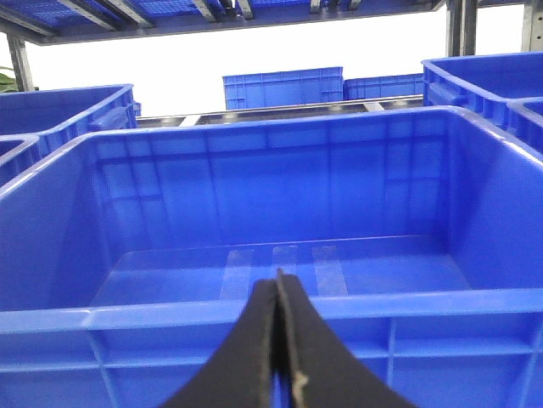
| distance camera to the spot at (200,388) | 0.067 m |
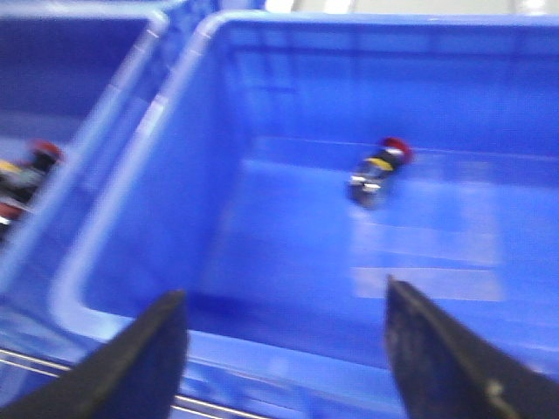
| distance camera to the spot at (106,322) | 0.246 m |
